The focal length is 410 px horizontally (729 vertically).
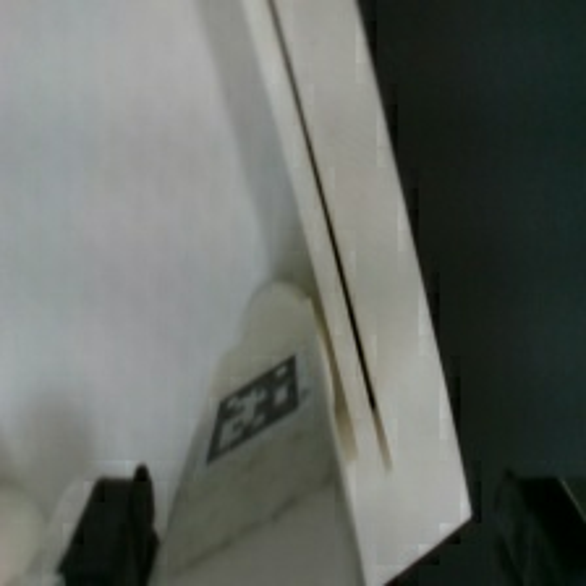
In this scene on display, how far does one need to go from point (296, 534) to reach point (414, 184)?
0.102 metres

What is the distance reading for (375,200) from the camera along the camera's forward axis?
0.121m

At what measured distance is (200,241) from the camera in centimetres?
14.8

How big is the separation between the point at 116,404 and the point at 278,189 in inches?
2.99

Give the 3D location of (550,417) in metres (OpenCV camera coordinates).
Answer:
(0.097, 0.028, 0.158)

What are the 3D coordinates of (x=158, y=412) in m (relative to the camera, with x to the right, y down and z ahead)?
(-0.052, 0.026, 0.156)

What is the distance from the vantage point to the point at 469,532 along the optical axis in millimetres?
163

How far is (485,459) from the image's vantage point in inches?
6.29

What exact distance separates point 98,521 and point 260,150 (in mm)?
90

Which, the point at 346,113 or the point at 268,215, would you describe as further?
the point at 268,215

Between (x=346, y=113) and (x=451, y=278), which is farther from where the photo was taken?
(x=451, y=278)

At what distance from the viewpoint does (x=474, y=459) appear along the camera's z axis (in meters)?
0.160

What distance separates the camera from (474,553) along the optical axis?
165 millimetres

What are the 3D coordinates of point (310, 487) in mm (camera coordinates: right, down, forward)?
(2, 18, 65)

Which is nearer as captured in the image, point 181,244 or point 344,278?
point 344,278

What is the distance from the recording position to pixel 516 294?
0.152 metres

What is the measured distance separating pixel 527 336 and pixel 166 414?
136 millimetres

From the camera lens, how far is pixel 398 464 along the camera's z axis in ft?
0.431

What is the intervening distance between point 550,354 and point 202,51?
14.1 cm

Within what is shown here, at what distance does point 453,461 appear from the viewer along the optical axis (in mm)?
131

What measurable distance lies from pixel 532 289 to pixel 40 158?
178 millimetres
